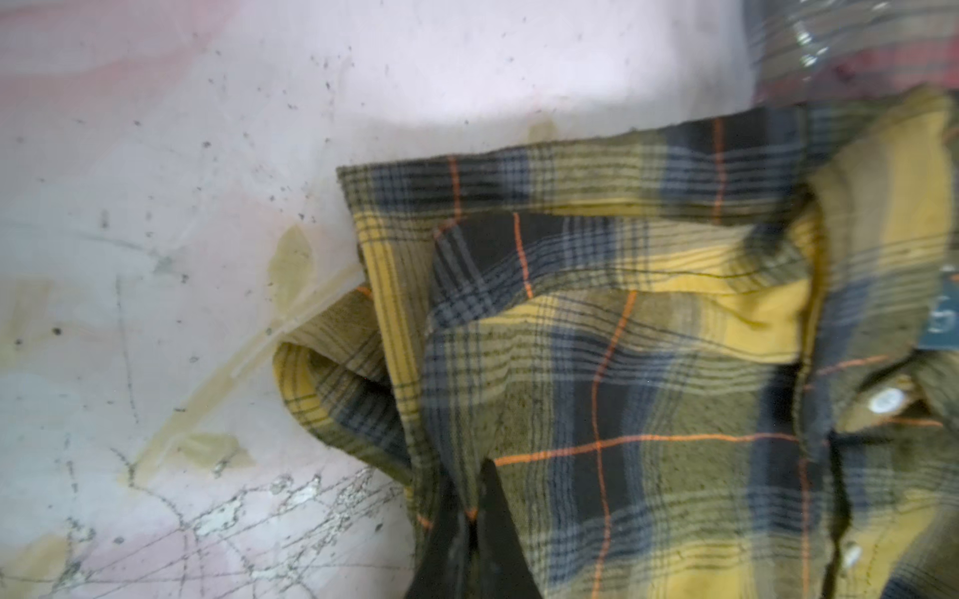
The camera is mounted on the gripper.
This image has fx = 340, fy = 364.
- For the shirt at (648, 362), give the up-or-down offset from the gripper's boresight in the wrist image.
- Up by 1.2 cm.
- how far in front of the tool tip is the shirt at (648, 362), along the approach
(1) 3.5 cm
(2) 2.4 cm
- (1)
- In this picture, the shirt at (648, 362) is left of the gripper or right?
(1) right
(2) left
- (1)
